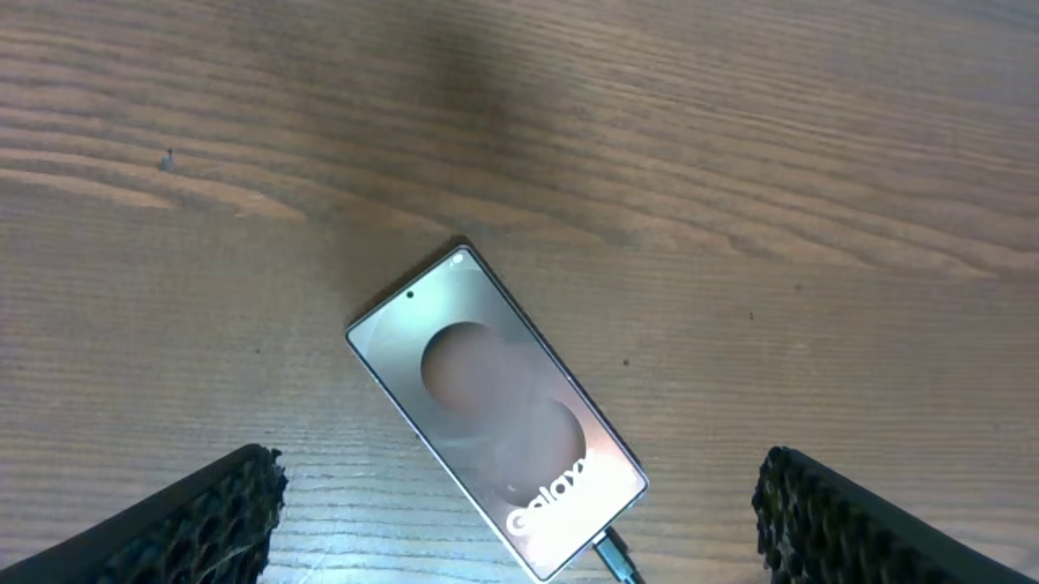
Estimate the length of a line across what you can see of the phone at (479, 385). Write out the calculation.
True size ≈ 16.5 cm
Endpoints: (402, 284), (595, 535)
Size in the image = √((595 − 402)² + (535 − 284)²) = 317 px
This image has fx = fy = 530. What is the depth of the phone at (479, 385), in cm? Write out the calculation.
Depth = focal length × true size / size in the image = 530 × 16.5 / 317 = 27.6 cm
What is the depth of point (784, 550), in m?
0.094
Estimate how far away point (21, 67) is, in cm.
25.1
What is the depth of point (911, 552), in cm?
6.4
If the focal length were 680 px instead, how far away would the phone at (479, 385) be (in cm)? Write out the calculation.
Depth = focal length × true size / size in the image = 680 × 16.5 / 317 = 35.4 cm
